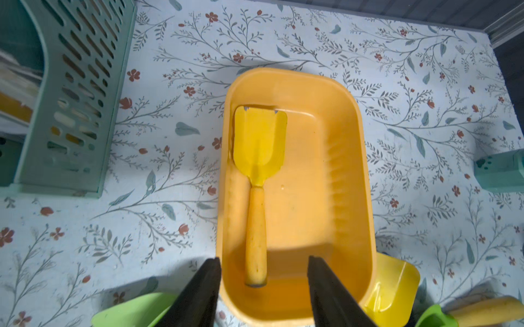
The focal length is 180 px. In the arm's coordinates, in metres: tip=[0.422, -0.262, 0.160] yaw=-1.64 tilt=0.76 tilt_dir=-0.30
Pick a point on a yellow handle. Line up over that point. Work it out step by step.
Yellow handle: pixel (255, 233)
Where the gripper would land: (237, 237)
Error right in the picture ≈ 0.018 m
Error up in the picture ≈ 0.006 m
Picture right, in the arm's axes = (cos(yaw), sin(yaw)) = (cos(-1.64), sin(-1.64)) = (-0.069, -0.998)
Picture up, in the arm's axes = (-sin(yaw), cos(yaw)) = (0.998, -0.069)
Move = error right · picture right + error up · picture up = 0.018 · (-0.069, -0.998) + 0.006 · (0.998, -0.069) = (0.005, -0.018) m
Target = tip + move = (0.422, -0.262) + (0.005, -0.018) = (0.427, -0.280) m
Distance to move = √(0.005² + (-0.018)²) = 0.019 m
Lined up before moving (within 0.02 m)? 0.019 < 0.02, so yes
